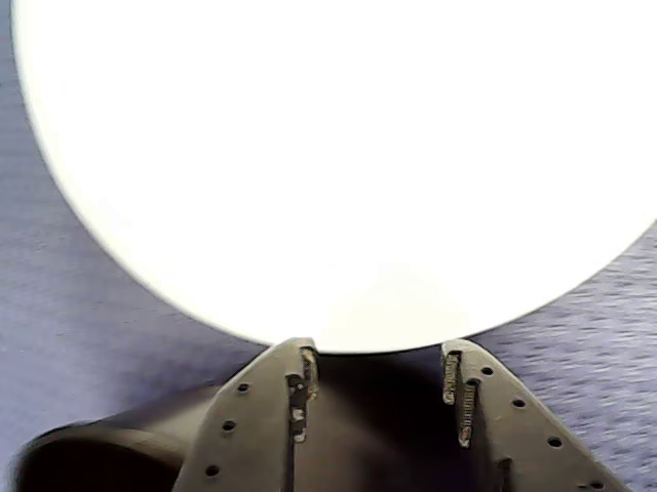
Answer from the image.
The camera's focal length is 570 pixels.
which of the spot at pixel column 102, row 379 and the spot at pixel column 632, row 260 does the camera see from farther away I'd go with the spot at pixel column 102, row 379.
Is the distance from the camera to the spot at pixel column 514, row 358 greater than the distance to the spot at pixel column 170, row 382? no
For the log: distance between the spot at pixel column 170, row 382 and the spot at pixel column 632, row 260? roughly 182 mm
Estimate the distance that separates the spot at pixel column 514, row 358 and the spot at pixel column 102, row 379. Best guess: 179 mm.
